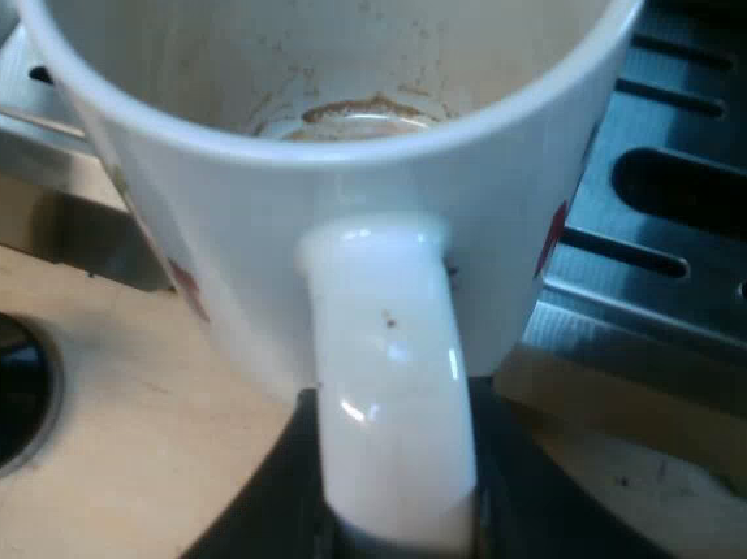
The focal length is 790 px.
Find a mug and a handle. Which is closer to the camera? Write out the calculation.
Mug: pixel (350, 111), depth ≈ 17.7 cm
Handle: pixel (389, 377), depth ≈ 8.3 cm
Depths: 8.3 < 17.7
Closer to the camera: handle
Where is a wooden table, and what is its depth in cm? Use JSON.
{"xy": [129, 455], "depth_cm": 22.9}
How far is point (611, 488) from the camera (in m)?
0.223
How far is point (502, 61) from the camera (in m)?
0.153
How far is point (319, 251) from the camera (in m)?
0.093
